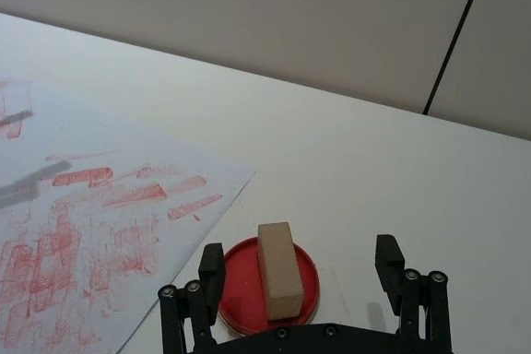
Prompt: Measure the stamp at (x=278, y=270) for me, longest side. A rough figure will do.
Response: 50 mm.

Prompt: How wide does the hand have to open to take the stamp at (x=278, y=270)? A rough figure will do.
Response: 18 mm.

